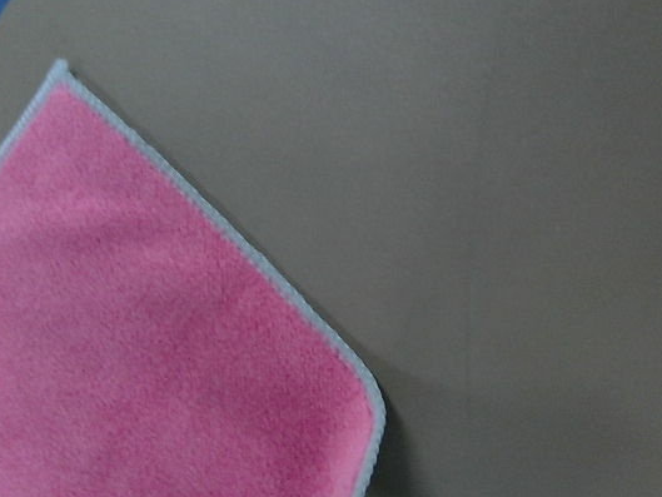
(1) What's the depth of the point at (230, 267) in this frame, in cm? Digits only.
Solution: 22.0
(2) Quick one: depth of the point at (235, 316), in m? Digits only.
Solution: 0.221
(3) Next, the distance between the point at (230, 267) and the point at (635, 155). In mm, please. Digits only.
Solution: 144
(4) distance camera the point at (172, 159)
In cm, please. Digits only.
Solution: 22.4
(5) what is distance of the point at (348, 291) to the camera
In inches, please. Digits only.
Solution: 8.3
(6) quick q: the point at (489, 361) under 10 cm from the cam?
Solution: no
